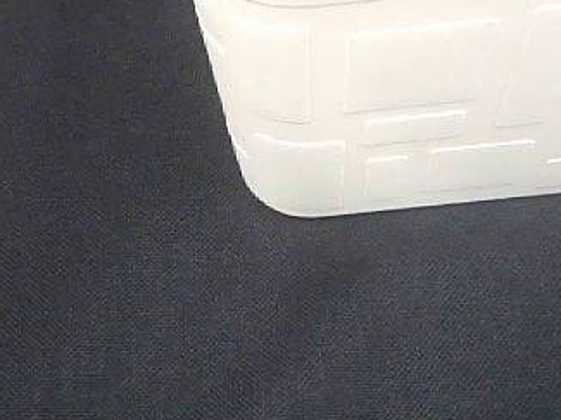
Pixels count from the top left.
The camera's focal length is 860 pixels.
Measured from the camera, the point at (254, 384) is 35 cm away.
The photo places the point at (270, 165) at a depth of 35 cm.
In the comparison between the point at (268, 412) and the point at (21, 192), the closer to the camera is the point at (268, 412).
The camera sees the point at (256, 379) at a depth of 35 cm.
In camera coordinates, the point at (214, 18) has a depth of 27 cm.
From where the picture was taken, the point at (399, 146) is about 33 cm away.
